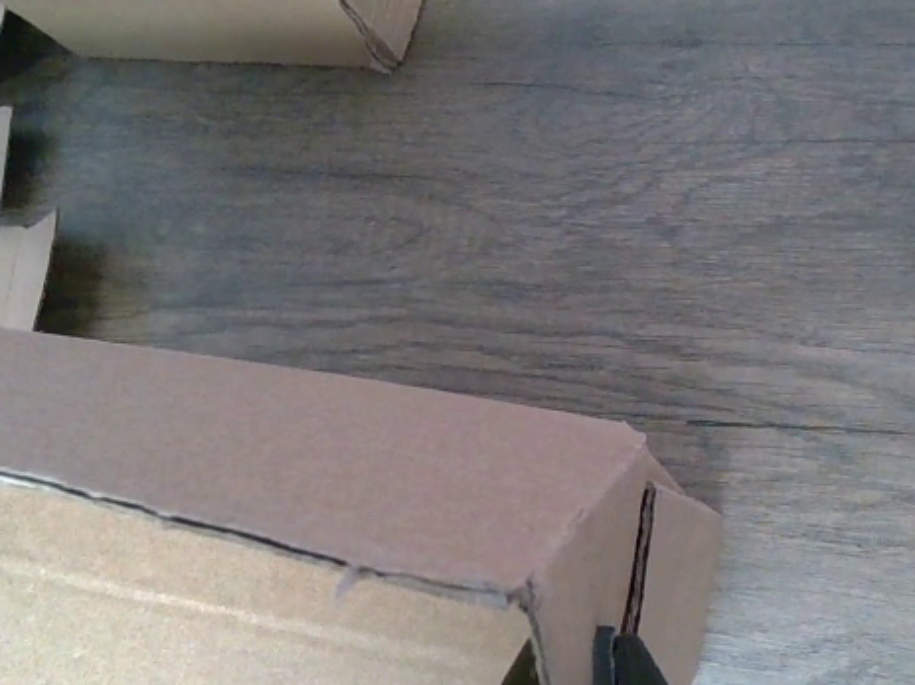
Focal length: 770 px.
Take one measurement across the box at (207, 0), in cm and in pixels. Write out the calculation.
True span ≈ 19.1 cm
Edges: (0, 0), (421, 0)
Span in pixels = 421 - 0 = 421 px
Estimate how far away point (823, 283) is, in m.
0.288
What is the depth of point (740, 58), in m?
0.309
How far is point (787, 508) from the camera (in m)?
0.279
